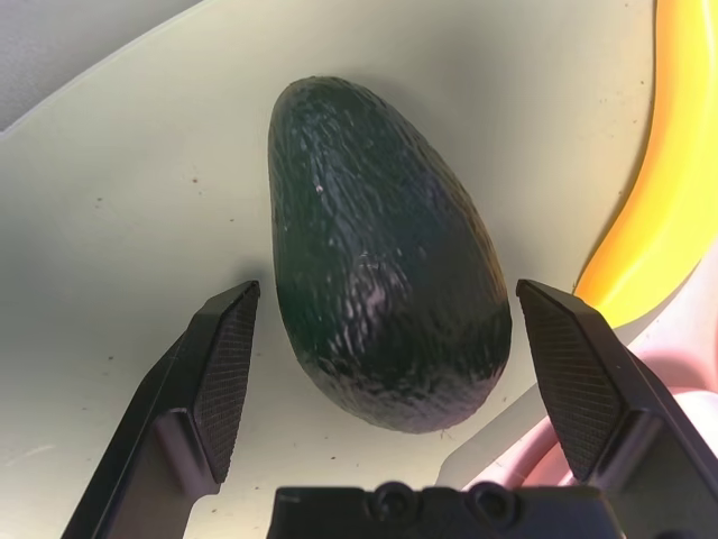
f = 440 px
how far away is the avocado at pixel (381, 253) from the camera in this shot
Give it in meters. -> Approx. 0.096 meters
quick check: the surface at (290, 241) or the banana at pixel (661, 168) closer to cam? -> The surface at (290, 241)
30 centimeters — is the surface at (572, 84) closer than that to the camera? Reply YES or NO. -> YES
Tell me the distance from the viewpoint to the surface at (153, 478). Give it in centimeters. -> Approx. 7.0 centimeters
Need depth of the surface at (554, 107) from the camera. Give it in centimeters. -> Approx. 16.7 centimeters
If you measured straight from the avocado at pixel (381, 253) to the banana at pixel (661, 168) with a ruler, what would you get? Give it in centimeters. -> Approx. 15.2 centimeters
